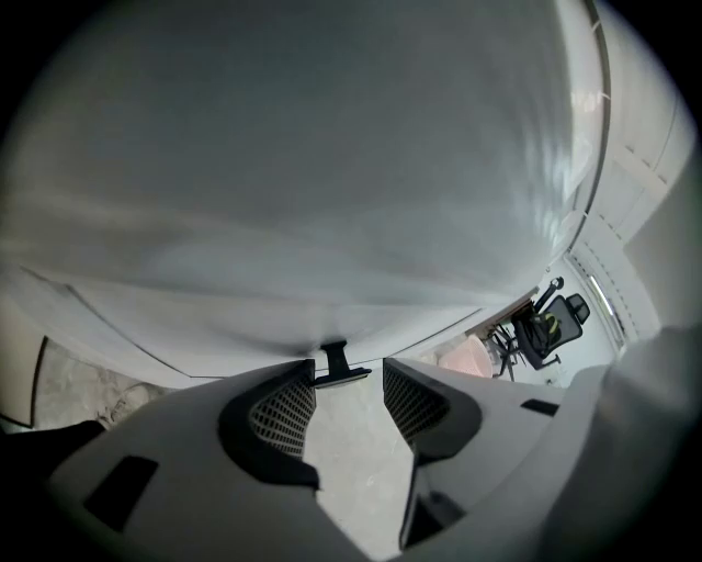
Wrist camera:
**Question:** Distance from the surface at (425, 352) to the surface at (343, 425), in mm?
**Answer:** 663 mm

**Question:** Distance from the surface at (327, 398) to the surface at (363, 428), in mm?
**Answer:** 188 mm

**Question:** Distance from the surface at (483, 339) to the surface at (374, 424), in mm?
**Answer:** 1572 mm

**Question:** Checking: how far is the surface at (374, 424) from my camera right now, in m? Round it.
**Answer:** 0.54 m

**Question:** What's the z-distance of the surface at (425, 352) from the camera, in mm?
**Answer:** 935 mm

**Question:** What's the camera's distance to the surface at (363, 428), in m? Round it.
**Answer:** 0.51 m

